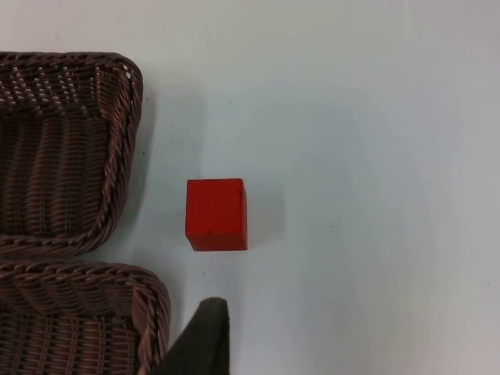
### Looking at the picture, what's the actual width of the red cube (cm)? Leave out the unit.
5.0

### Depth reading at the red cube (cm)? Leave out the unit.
39.1

